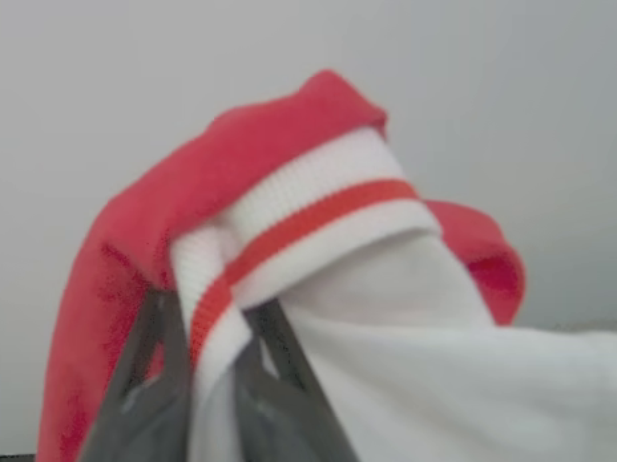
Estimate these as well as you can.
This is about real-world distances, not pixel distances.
[INFO] spatial distance point <507, 82> to point <555, 0>: 57 mm
[INFO] point <434, 169> observed depth: 480 mm
[INFO] Euclidean point <509, 77>–point <132, 3>: 246 mm
[INFO] straight-line distance point <472, 5> to point <8, 56>: 305 mm
[INFO] depth reading for point <8, 56>: 422 mm
[INFO] depth at point <472, 5>: 401 mm
[INFO] camera depth of point <507, 82>: 436 mm
[INFO] point <132, 3> z-depth: 401 mm
